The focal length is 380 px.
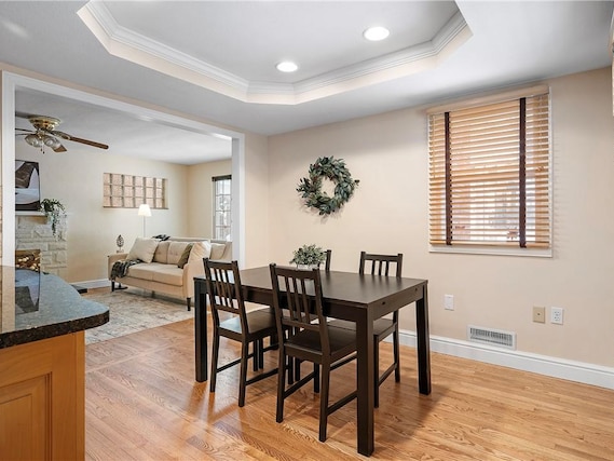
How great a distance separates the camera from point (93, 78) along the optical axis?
2.82 meters

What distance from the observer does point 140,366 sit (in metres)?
3.08

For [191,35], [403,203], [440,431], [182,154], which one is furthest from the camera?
[182,154]

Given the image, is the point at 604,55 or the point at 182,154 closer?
the point at 604,55

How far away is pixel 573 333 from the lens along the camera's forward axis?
277 cm

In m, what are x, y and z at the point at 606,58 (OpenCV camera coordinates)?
(2.00, -1.15, 2.50)

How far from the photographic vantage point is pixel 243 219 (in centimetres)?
437

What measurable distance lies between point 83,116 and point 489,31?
4441mm

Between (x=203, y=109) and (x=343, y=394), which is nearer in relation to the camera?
(x=343, y=394)

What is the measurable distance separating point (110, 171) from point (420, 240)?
230 inches

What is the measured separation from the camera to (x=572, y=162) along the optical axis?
2.74 m

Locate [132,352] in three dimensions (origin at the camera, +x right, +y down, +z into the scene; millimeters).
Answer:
(-1576, 1100, 3423)

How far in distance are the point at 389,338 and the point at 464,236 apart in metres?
1.22

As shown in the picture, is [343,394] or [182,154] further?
[182,154]

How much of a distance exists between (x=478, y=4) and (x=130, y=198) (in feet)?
22.2

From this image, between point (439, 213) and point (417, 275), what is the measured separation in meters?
0.61

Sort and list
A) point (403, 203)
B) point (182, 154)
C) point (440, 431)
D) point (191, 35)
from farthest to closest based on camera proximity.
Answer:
point (182, 154) > point (403, 203) > point (191, 35) > point (440, 431)

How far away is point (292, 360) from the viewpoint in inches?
109

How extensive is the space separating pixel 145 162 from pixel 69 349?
7.12m

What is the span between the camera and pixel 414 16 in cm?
231

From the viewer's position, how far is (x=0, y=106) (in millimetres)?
2525

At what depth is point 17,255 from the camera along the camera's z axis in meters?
3.17

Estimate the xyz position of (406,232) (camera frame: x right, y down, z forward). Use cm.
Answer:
(94, 2, 355)
